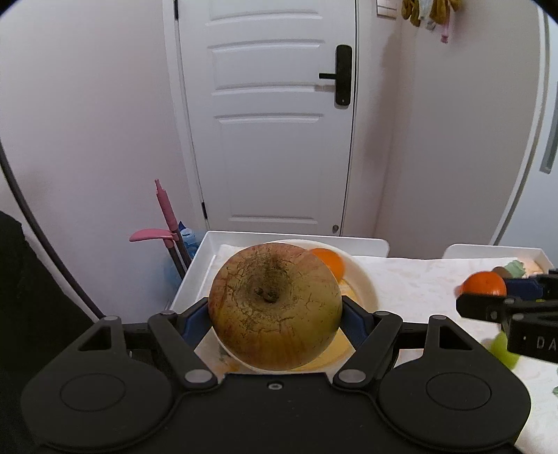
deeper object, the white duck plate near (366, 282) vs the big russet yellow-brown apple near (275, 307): the white duck plate
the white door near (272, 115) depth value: 104.4 cm
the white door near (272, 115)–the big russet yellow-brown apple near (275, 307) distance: 109.7 cm
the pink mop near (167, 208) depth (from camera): 46.9 cm
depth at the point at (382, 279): 34.1 cm
